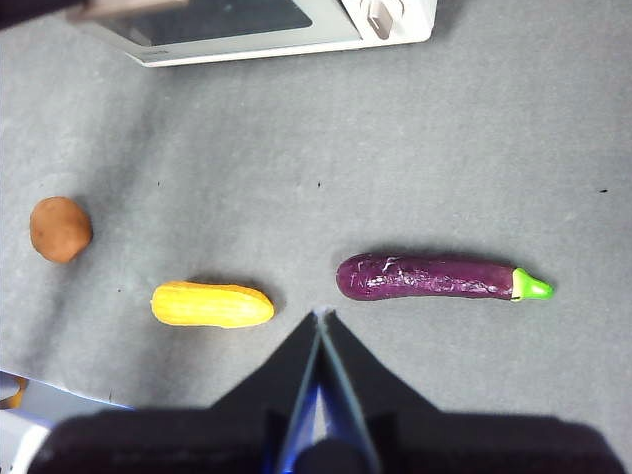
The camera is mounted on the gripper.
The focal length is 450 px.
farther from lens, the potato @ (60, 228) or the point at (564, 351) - the potato @ (60, 228)
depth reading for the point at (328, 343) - 11 cm
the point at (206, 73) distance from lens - 56 cm
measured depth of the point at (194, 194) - 52 cm
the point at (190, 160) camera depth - 54 cm
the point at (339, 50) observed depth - 48 cm
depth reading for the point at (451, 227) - 40 cm
